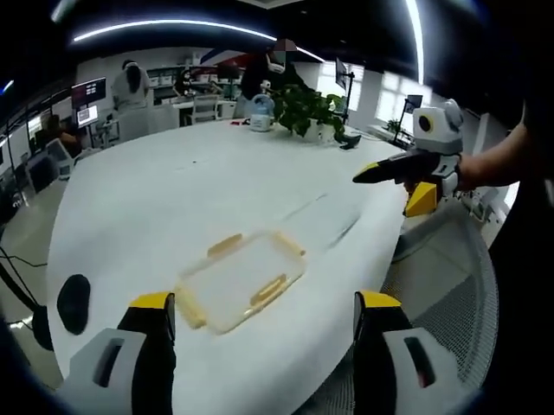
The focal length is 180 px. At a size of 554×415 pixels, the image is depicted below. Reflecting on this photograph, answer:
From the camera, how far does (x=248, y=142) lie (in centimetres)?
76.0

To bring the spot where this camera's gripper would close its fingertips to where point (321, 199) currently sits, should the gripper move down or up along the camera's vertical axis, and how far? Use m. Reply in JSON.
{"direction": "up", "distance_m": 0.074}

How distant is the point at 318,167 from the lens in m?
0.61

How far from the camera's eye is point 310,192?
18.16 inches

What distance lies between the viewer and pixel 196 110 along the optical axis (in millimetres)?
2663

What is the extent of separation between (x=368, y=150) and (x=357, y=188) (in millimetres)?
629

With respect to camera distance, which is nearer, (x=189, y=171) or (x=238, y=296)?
(x=238, y=296)

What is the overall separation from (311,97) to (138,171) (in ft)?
2.61

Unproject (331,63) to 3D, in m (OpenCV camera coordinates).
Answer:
(2.017, -4.974, 4.545)

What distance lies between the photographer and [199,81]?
4.34m

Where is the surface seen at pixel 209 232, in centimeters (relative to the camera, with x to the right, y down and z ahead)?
(-11.0, 4.1, 30.9)

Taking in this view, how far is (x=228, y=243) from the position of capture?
267 millimetres

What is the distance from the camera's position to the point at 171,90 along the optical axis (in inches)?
159.39

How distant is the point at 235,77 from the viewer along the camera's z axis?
4.07 metres

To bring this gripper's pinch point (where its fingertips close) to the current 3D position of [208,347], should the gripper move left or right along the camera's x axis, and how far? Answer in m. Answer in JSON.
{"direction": "left", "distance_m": 0.070}

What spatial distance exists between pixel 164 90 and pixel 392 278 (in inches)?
243.74

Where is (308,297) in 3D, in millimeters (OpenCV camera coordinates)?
(50, 122, 228)

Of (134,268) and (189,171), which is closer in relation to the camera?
(134,268)

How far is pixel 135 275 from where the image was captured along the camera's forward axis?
0.21 meters

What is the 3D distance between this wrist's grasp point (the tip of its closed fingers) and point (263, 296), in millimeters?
99

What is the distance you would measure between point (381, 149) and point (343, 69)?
1500 mm

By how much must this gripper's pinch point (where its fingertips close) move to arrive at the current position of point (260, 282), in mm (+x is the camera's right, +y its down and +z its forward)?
(-13, 52, 118)

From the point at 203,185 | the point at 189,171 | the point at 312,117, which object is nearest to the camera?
the point at 203,185

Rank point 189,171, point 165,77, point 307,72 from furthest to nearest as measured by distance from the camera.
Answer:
point 307,72, point 165,77, point 189,171

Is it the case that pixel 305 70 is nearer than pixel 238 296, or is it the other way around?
pixel 238 296

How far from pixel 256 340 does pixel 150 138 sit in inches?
39.79

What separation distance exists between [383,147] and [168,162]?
146.5 centimetres
